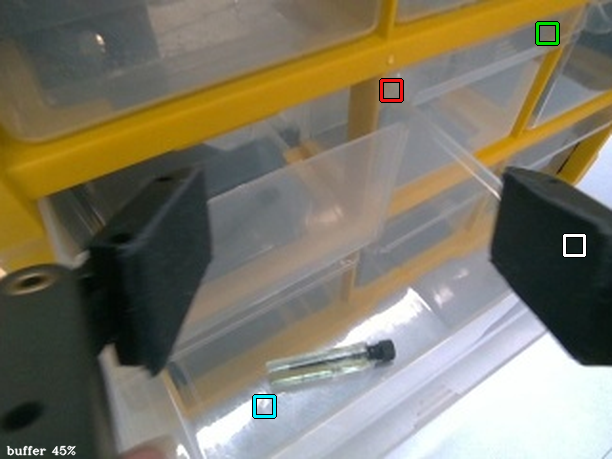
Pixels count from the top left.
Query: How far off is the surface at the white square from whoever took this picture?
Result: 81 mm
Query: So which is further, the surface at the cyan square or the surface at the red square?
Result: The surface at the cyan square
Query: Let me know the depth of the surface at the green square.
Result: 184 mm
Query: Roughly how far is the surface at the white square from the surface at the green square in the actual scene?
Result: 151 mm
